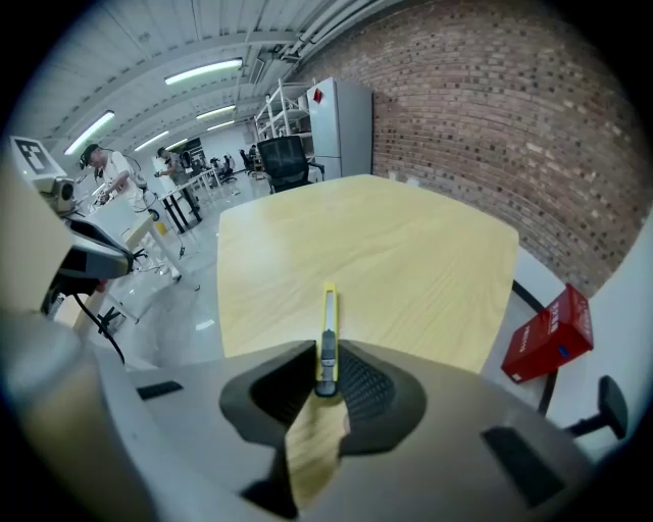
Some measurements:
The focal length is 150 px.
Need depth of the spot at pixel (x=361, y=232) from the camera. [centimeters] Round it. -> 24 cm
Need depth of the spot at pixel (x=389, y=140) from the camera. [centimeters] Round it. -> 137 cm
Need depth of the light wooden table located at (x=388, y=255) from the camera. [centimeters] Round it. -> 20 cm
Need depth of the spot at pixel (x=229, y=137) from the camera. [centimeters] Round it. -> 404 cm
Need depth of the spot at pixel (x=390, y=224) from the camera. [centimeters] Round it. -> 26 cm
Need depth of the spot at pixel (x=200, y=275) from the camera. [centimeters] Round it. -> 126 cm
